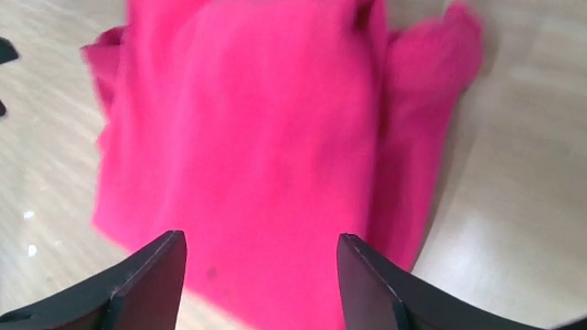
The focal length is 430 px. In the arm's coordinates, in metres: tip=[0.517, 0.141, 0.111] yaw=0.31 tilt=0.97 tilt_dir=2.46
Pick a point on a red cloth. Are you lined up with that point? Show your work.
Red cloth: pixel (278, 121)
Where the gripper would land if lowered vertically: (336, 220)
Gap right in the picture ≈ -0.025 m
Gap up in the picture ≈ 0.043 m
Picture right, in the arm's axes = (cos(yaw), sin(yaw)) = (cos(0.31), sin(0.31)) = (0.952, 0.305)
Picture up, in the arm's axes = (-sin(yaw), cos(yaw)) = (-0.305, 0.952)
Move = gap right * picture right + gap up * picture up = -0.025 * (0.952, 0.305) + 0.043 * (-0.305, 0.952) = (-0.037, 0.033) m
Target = tip + move = (0.517, 0.141) + (-0.037, 0.033) = (0.480, 0.174) m
Distance to move = sqrt((-0.037)^2 + 0.033^2) = 0.050 m
Lined up (within 0.02 m)? 0.050 >= 0.02, so no
